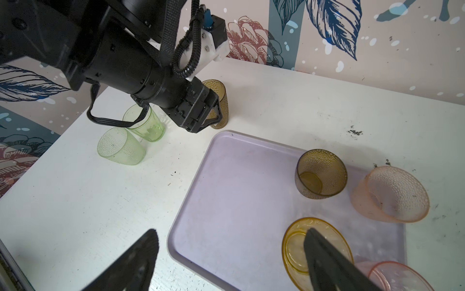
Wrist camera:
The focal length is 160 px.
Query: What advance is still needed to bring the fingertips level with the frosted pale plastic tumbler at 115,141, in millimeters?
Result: 300 millimeters or so.
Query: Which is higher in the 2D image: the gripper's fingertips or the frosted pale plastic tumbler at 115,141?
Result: The frosted pale plastic tumbler at 115,141 is higher in the 2D image.
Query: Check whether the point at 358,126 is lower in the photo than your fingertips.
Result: No.
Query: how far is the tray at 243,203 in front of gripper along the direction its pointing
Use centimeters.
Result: The tray at 243,203 is 18.4 centimeters ahead.
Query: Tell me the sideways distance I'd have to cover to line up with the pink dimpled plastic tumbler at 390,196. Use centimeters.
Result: Estimate: 27.0 centimeters to the right.
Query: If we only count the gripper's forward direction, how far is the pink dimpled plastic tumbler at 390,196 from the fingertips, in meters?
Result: 0.143 meters more.
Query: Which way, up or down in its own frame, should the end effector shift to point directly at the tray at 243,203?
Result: In the gripper's own frame, the vertical direction toward the tray at 243,203 is down.
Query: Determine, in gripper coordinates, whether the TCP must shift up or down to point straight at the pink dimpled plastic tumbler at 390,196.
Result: For pointing at the pink dimpled plastic tumbler at 390,196, the required vertical shift in the gripper's frame is down.
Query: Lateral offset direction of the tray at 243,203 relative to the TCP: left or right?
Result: Going by the photo, right.
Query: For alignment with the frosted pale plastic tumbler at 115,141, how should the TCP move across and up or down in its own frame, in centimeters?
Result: It's 28.1 centimeters to the left and 8.9 centimeters down in the gripper's frame.
